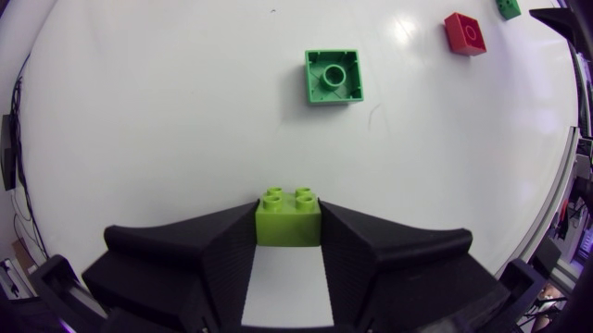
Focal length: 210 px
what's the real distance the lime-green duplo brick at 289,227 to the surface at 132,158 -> My estimate is 6 in.
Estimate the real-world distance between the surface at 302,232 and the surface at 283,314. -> Roughly 5 in.
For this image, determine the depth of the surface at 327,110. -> It's about 6 in away.
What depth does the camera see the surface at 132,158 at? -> It's about 6 in away.
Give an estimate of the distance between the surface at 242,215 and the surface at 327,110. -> Roughly 4 in in a straight line.
